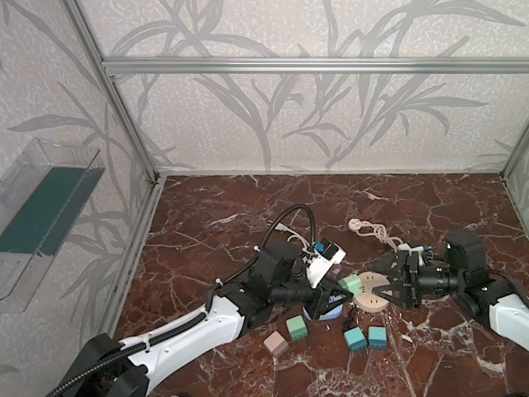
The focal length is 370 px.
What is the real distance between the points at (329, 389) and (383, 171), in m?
0.71
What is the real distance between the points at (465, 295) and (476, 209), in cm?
57.1
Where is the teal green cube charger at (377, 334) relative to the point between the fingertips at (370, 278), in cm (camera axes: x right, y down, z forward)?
2.9, 15.0, 9.6
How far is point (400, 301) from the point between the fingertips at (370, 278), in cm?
7.5
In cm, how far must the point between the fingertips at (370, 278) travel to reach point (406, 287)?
8.3
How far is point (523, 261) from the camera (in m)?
1.03
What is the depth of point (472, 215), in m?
1.14
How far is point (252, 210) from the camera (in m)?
1.15
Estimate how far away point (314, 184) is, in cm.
122.3
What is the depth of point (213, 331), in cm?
54.1
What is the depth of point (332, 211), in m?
1.15
